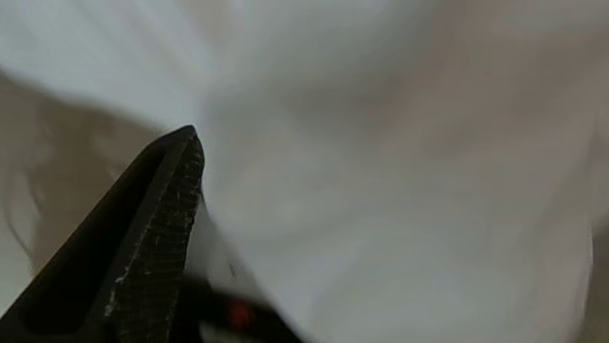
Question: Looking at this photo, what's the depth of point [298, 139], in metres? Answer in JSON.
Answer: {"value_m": 0.345}

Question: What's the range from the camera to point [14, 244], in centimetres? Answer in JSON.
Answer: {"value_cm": 120.7}

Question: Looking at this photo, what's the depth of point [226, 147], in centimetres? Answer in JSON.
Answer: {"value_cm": 35.3}

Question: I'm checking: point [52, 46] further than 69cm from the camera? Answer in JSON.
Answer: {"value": false}

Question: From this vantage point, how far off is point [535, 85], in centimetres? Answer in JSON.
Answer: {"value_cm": 29.0}

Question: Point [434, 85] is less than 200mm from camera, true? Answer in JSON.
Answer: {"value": false}

